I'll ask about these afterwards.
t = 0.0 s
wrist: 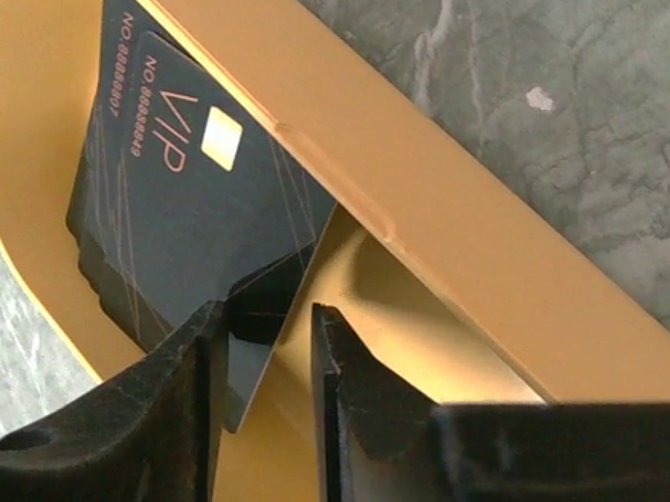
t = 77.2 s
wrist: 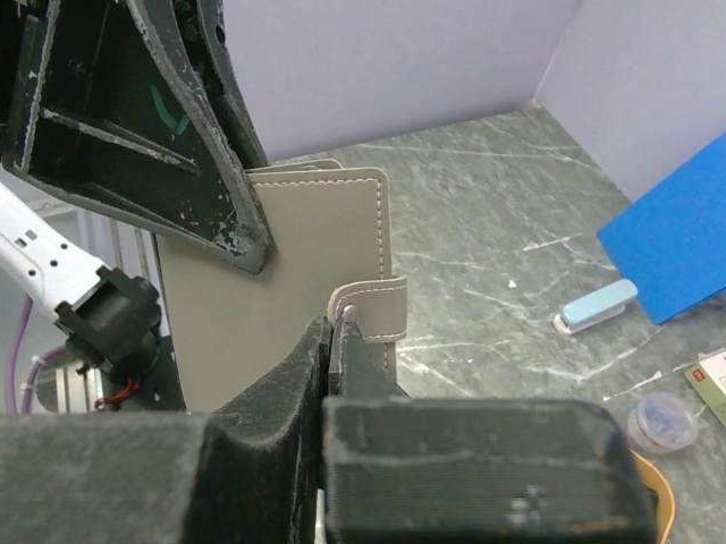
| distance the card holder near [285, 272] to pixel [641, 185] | 76.5 cm |
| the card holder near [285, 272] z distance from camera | 16.2 cm |
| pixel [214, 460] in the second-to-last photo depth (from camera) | 12.5 cm |
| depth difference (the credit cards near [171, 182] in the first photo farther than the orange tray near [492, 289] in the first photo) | 4.7 cm |
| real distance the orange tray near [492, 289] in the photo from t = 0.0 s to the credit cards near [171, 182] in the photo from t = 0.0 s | 7.9 cm |
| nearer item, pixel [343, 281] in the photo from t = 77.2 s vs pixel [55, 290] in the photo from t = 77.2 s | pixel [343, 281] in the photo from t = 77.2 s |
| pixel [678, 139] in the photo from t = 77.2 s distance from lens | 68.9 cm |
